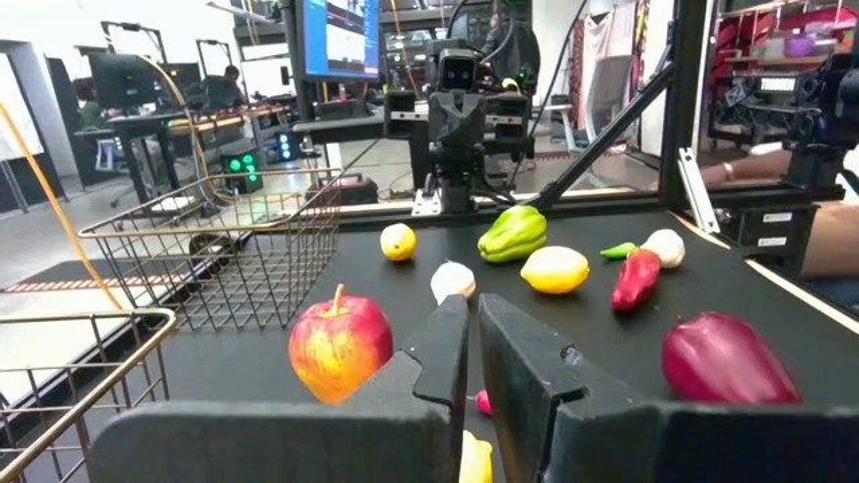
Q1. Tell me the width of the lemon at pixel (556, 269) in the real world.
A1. 2.0 in

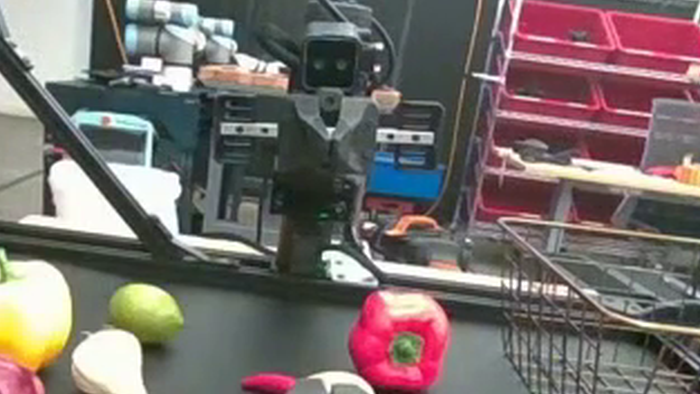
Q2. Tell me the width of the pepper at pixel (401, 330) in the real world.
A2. 2.8 in

